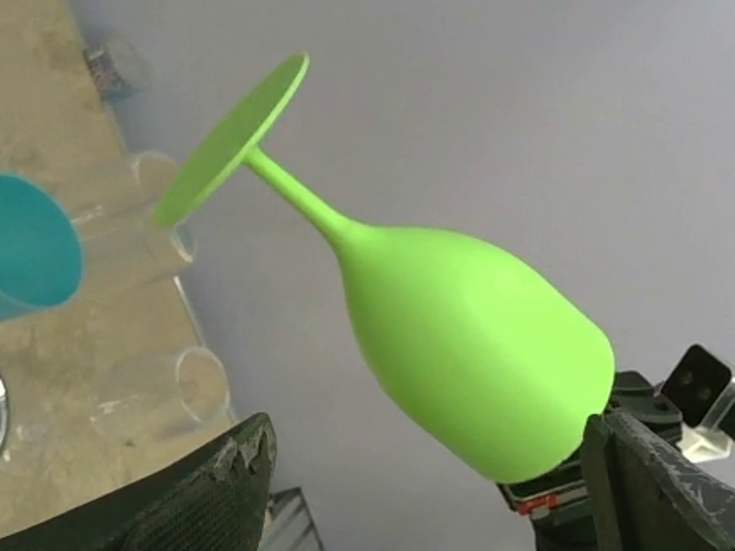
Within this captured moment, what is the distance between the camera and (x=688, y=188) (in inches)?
26.52

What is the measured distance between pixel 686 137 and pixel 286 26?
431mm

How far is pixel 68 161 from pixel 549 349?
618 millimetres

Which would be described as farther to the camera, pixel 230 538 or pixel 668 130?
pixel 668 130

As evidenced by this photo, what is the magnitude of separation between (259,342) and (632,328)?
1.430 ft

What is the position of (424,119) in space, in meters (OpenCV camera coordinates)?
(0.062, -0.162, 0.763)

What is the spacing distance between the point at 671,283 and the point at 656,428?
1.232 ft

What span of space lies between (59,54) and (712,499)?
82.3cm

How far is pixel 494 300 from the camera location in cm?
26.9

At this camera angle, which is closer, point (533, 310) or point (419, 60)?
point (533, 310)

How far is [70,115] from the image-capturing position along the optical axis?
77.8 cm

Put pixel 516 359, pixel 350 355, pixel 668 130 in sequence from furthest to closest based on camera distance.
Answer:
pixel 350 355
pixel 668 130
pixel 516 359

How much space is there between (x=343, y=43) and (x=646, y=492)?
73.2 cm

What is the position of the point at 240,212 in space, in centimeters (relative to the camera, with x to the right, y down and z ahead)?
(-13.9, -7.1, 86.5)

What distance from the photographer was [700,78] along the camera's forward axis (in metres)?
0.651

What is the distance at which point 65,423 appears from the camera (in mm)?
661

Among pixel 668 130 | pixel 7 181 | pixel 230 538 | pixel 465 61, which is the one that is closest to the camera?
pixel 230 538

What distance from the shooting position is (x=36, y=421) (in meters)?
0.637

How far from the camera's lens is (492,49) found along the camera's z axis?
72.2 cm

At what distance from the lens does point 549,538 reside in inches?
15.14

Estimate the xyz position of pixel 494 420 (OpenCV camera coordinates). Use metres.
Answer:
(0.049, 0.056, 0.274)

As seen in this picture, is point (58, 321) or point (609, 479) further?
point (58, 321)

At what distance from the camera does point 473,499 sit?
2.723 feet
